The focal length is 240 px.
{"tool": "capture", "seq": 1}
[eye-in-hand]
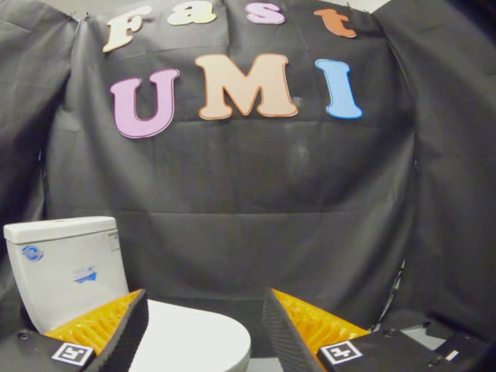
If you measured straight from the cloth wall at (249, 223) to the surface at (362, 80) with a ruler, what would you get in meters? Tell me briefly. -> About 0.833m apart.
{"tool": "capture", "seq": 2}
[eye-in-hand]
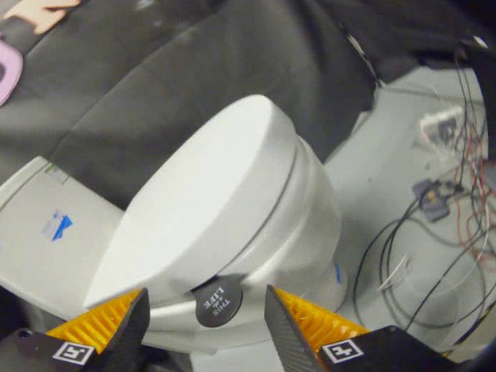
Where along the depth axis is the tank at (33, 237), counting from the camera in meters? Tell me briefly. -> Roughly 0.298m.
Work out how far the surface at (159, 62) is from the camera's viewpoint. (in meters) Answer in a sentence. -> I'd say 0.575m.
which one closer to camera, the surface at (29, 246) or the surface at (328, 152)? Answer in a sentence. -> The surface at (29, 246) is nearer the lens.
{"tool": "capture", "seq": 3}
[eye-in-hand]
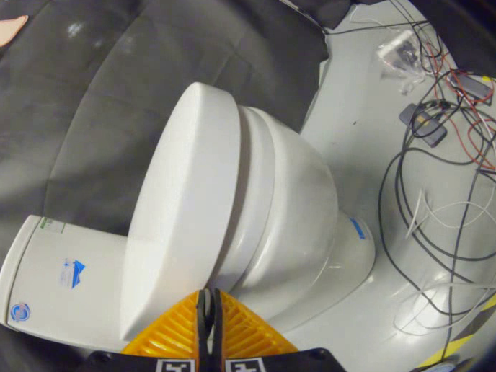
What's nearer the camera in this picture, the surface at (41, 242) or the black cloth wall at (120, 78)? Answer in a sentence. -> The surface at (41, 242) is nearer.
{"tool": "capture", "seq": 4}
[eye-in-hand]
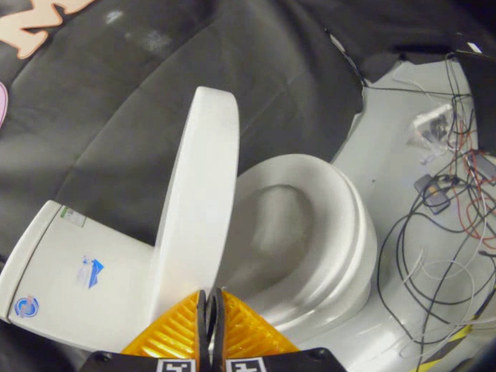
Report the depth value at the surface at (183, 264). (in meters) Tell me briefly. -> Around 0.124m.
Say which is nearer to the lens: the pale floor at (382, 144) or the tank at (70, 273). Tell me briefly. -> The tank.
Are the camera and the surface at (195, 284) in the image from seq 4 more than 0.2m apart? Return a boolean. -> False
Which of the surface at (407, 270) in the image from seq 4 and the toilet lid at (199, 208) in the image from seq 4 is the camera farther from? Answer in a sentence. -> The farther one is the surface at (407, 270) in the image from seq 4.
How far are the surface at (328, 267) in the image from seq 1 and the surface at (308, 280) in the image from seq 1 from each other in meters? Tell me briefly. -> 0.094m
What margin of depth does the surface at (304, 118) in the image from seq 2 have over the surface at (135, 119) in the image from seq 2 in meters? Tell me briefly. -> Roughly 0.154m.
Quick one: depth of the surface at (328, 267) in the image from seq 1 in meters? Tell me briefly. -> Maybe 0.808m.
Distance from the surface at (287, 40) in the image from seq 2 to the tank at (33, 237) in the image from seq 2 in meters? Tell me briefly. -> Estimated: 0.945m.
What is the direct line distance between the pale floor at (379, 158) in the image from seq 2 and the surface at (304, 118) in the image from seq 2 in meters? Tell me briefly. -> Around 0.297m, point to point.
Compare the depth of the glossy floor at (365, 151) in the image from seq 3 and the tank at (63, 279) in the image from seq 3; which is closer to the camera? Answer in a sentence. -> The tank is nearer.
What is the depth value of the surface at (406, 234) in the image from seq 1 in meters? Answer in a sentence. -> The camera is 0.850m from the surface at (406, 234) in the image from seq 1.
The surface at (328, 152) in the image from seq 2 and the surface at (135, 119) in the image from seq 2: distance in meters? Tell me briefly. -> About 0.675m.
